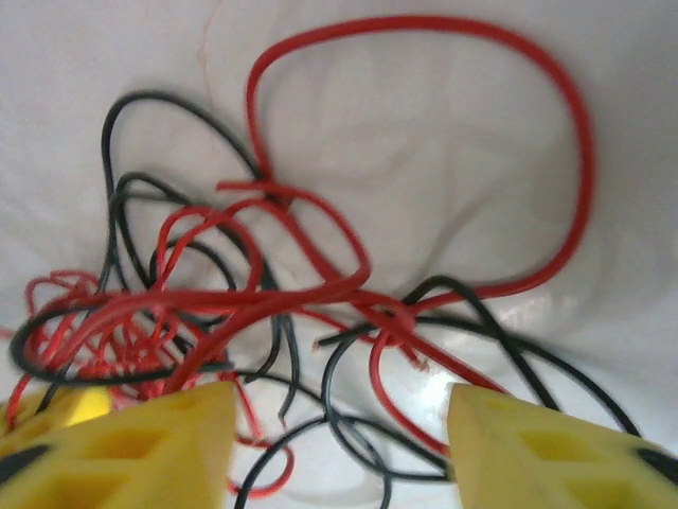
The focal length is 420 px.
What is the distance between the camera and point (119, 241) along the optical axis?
7.42 inches

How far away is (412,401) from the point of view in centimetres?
14.5

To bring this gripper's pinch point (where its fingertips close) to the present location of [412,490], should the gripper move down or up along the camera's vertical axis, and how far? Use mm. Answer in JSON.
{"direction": "down", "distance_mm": 62}

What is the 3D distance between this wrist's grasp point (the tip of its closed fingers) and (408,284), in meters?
0.04

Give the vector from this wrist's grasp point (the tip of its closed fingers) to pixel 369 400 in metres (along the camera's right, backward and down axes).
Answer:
(0.011, -0.062, 0.021)

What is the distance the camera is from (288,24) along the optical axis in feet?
0.35

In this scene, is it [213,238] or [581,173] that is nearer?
[581,173]

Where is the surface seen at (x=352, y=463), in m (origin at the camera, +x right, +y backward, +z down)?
(0.007, -0.179, 0.090)

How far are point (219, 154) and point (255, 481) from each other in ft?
0.60

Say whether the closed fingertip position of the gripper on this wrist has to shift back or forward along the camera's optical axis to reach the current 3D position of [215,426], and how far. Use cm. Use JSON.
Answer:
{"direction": "back", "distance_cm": 1.7}

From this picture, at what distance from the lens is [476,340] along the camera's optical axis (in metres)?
0.12

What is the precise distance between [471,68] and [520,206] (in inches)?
1.33

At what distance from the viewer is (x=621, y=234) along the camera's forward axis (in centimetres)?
9.2

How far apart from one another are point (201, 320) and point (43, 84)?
0.372 feet

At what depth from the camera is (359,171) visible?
4.56 inches

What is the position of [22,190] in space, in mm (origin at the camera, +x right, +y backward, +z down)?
(-161, -211, -33)

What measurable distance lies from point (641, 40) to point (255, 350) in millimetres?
157

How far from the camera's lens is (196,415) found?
0.245 feet

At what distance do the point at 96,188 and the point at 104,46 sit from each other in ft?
0.20

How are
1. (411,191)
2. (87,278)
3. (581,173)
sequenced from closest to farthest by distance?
(581,173)
(411,191)
(87,278)

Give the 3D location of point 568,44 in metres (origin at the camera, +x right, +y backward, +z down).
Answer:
(0.046, -0.082, -0.042)

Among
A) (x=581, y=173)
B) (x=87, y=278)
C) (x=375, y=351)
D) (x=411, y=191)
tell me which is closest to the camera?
(x=581, y=173)

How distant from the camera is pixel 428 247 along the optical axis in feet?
0.38

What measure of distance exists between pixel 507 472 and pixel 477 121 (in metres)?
0.07

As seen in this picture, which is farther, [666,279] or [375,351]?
[375,351]

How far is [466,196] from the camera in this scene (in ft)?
0.34

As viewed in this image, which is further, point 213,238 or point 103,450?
point 213,238
